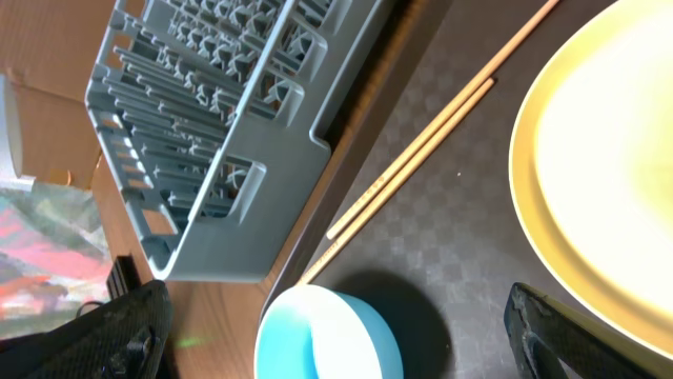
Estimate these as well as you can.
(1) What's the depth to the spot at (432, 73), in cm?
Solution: Maybe 26.1 centimetres.
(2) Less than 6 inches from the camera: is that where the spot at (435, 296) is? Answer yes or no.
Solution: no
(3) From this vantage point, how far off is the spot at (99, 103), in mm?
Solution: 573 millimetres from the camera.
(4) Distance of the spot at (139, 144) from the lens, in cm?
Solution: Maybe 49.9 centimetres.
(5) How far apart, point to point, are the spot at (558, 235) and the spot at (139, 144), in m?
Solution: About 0.524 metres.
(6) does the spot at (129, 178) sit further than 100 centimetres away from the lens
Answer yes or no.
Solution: no
